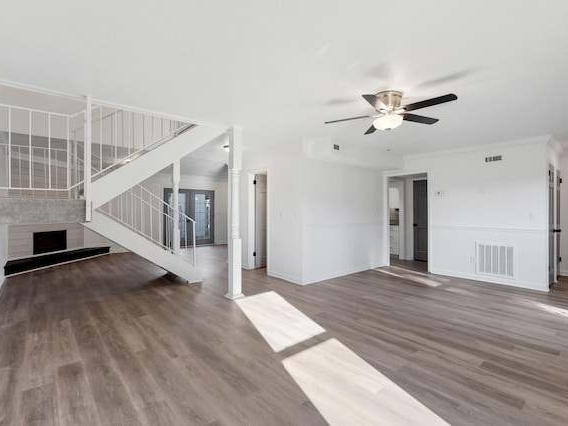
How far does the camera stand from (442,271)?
19.1 ft

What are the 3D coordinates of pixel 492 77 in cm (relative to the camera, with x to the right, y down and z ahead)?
(186, -121, 261)

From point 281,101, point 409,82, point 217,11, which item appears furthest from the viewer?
point 281,101

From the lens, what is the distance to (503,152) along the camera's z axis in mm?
5047

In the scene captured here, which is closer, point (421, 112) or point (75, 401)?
point (75, 401)

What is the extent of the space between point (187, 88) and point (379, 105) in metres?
1.88

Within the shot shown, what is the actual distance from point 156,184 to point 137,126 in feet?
12.0

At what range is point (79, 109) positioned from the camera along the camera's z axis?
19.7 ft

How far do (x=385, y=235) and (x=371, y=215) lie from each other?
0.71 m

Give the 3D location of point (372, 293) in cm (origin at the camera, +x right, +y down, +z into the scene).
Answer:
(137, 125, 456)

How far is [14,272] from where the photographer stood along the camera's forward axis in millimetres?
5899

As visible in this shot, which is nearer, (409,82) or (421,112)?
(409,82)

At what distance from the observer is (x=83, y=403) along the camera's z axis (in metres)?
2.04

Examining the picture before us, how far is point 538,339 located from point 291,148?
4166 millimetres

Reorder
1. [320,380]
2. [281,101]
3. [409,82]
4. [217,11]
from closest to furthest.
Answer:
[217,11] → [320,380] → [409,82] → [281,101]

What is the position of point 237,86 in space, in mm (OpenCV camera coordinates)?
(-451, -1227, 2899)

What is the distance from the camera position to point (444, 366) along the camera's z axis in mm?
2445

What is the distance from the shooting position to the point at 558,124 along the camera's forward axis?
3985 millimetres

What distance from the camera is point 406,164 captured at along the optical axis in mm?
6421

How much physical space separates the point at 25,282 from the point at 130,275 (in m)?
1.64

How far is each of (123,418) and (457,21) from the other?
3.25 meters

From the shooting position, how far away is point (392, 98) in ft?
9.57

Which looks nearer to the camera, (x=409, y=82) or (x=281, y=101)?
(x=409, y=82)
